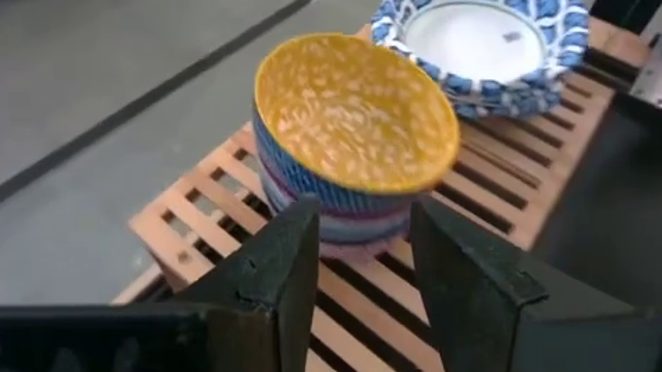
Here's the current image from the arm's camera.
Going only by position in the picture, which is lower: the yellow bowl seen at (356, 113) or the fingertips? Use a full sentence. The fingertips are lower in the picture.
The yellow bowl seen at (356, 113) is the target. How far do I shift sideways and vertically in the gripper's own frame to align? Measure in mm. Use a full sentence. Aligning the claw with the yellow bowl seen at (356, 113) in the gripper's frame takes 10 millimeters right and 36 millimeters down.
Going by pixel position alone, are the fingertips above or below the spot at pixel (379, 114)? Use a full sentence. The fingertips appear below the spot at pixel (379, 114) in the image.
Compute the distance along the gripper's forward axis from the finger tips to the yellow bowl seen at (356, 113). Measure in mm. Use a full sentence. Ignoring sideways offset, the yellow bowl seen at (356, 113) is ahead of the fingertips along the gripper's pointing direction by 194 millimeters.
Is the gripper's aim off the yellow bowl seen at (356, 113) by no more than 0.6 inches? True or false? False.
